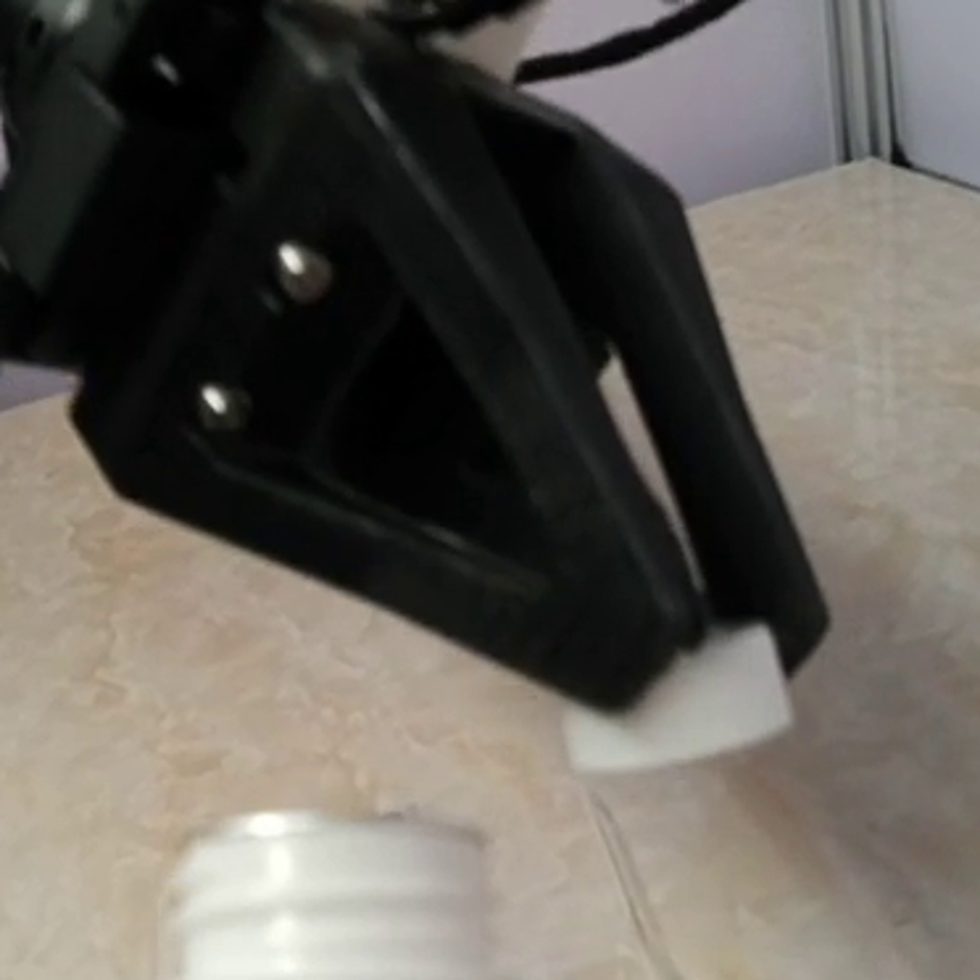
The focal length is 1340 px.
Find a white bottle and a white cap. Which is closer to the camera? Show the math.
White bottle: pixel (335, 936), depth ≈ 7.8 cm
White cap: pixel (723, 704), depth ≈ 13.9 cm
Depths: 7.8 < 13.9
Closer to the camera: white bottle
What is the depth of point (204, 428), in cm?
17.0
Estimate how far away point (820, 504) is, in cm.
50.9
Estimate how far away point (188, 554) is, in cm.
58.1
